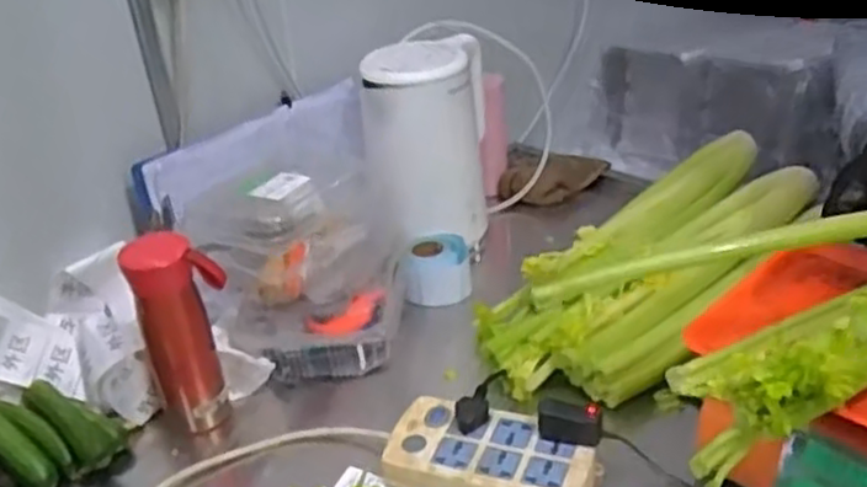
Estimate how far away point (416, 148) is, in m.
1.027
